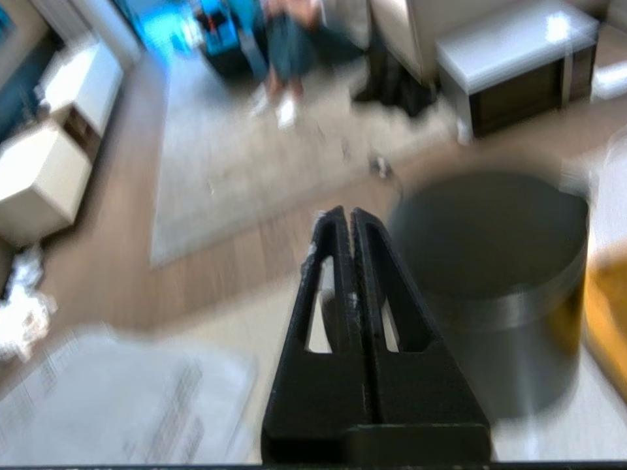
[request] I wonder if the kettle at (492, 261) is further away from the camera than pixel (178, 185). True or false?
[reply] False.
